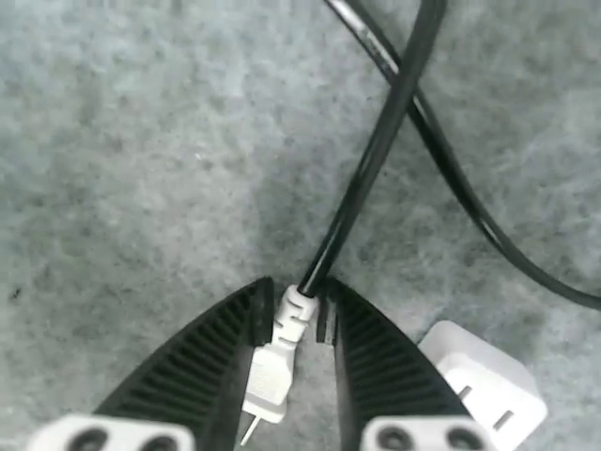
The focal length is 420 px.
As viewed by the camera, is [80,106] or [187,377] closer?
[187,377]

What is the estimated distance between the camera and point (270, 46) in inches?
3.97

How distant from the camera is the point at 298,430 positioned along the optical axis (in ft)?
0.457

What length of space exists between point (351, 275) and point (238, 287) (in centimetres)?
3.3

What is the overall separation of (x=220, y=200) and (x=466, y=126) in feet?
0.215

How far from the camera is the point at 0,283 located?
0.429ft

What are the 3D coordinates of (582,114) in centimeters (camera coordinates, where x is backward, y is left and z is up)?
(-9.9, -6.4, 2.6)

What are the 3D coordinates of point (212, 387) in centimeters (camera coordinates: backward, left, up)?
(-8.7, 2.0, -3.3)

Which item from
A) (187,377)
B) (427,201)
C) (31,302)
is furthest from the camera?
(31,302)

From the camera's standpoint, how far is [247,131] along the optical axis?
0.108 meters

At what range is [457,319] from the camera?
0.120m

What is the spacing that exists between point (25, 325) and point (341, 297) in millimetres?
102

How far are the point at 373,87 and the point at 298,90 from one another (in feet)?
0.060

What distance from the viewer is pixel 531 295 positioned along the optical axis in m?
0.116

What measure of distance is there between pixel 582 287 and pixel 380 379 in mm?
65

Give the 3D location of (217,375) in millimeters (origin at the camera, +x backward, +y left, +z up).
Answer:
(-90, 20, -32)

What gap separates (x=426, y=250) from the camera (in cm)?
11.4

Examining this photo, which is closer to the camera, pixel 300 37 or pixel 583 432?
pixel 300 37

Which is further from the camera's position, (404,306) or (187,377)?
(404,306)

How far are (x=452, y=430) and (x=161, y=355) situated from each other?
6.0 cm

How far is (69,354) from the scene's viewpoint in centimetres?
13.7

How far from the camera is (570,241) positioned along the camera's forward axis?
0.109m

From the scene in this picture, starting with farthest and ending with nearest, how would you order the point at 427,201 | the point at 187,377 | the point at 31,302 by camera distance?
the point at 31,302
the point at 427,201
the point at 187,377
